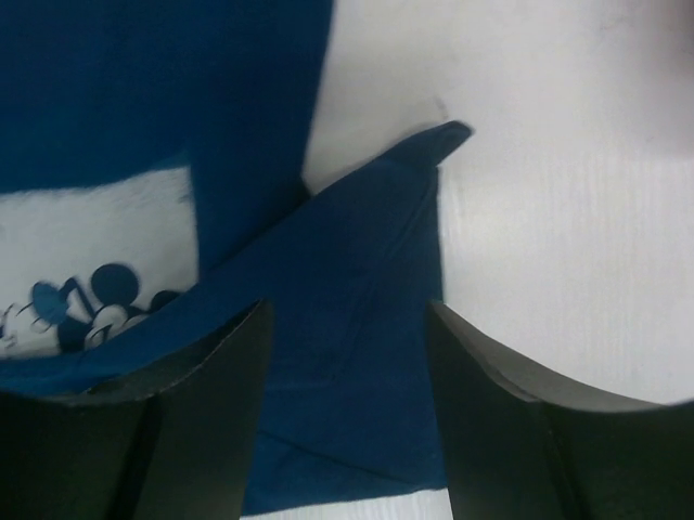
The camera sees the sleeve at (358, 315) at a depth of 222 mm.
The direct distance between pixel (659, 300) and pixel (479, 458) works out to 206 mm.
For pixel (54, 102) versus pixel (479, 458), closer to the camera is pixel (479, 458).
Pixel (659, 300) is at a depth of 230 mm.
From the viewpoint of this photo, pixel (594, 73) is 209 mm away.
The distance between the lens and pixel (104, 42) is 200 mm.
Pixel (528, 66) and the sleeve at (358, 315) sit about 151 mm from each other.
